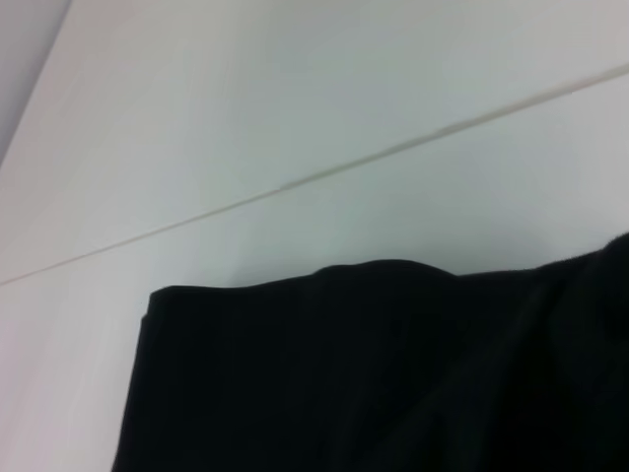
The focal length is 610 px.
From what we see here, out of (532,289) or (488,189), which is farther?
(488,189)

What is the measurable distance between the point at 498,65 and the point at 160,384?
235 mm

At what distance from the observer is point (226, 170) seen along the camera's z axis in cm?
44.2

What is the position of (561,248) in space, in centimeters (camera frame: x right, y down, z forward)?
(10.1, 0.5, 25.2)

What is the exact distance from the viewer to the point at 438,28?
36.6 cm

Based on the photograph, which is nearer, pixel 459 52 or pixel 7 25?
pixel 459 52

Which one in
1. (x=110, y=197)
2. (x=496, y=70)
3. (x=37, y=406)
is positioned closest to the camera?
(x=496, y=70)

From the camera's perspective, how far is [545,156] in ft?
0.91

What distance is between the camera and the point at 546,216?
264 mm

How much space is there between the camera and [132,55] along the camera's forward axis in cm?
66.5

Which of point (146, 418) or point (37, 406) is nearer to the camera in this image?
point (146, 418)

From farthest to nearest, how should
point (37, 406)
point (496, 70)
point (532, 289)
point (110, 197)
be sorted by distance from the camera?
1. point (110, 197)
2. point (37, 406)
3. point (496, 70)
4. point (532, 289)

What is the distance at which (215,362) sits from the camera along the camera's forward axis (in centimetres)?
28.7

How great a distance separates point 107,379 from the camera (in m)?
0.41

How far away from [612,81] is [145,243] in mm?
330

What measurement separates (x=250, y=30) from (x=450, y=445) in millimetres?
418

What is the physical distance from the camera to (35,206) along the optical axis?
2.087ft

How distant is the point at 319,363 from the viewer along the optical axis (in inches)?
9.73

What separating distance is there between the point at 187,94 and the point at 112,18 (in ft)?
1.00

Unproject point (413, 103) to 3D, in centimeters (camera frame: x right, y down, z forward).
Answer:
(5.6, -7.6, 35.0)

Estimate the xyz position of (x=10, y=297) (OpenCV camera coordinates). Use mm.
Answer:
(-278, 57, 569)

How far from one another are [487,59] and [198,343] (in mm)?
210

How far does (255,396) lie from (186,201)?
0.22 metres
